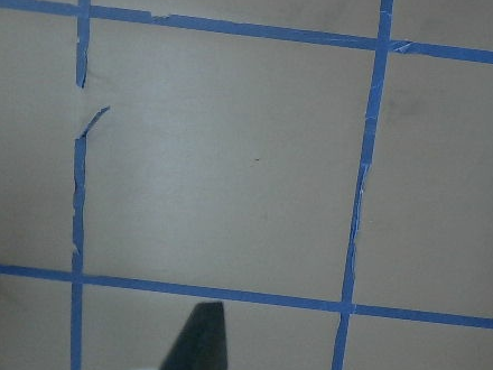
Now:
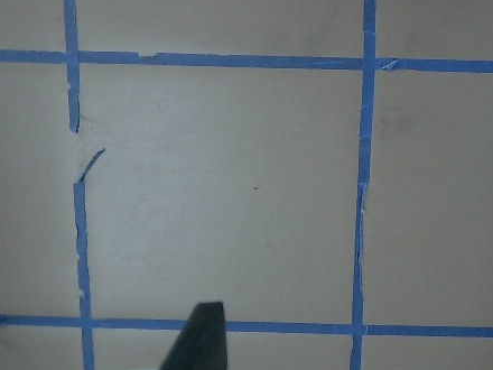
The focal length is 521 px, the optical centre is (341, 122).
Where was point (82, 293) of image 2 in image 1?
[75, 248]
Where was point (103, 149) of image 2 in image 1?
[108, 107]
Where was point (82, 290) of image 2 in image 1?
[75, 246]
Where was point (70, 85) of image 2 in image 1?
[79, 39]
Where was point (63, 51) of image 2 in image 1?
[75, 3]
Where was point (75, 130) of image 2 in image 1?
[81, 85]
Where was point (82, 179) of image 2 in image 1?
[84, 135]
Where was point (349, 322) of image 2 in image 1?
[338, 300]
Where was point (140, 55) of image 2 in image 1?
[153, 15]
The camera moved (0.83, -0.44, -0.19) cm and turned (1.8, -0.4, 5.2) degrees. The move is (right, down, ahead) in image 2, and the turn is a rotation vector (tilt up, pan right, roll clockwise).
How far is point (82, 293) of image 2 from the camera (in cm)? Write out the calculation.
Same point in image 1: (75, 248)
Lens distortion: small
Corrected for the turn = (75, 248) rotated by (-1.8, 0.4, -5.2) degrees = (91, 289)
Shift in x = 91 - 82 = 9 px, too small to triangulate
Depth by eye ≈ 46.9 cm
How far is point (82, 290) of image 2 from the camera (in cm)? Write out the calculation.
Same point in image 1: (75, 246)
Lens distortion: small
Corrected for the turn = (75, 246) rotated by (-1.8, 0.4, -5.2) degrees = (90, 287)
Shift in x = 90 - 82 = 8 px, too small to triangulate
Depth by eye ≈ 46.8 cm
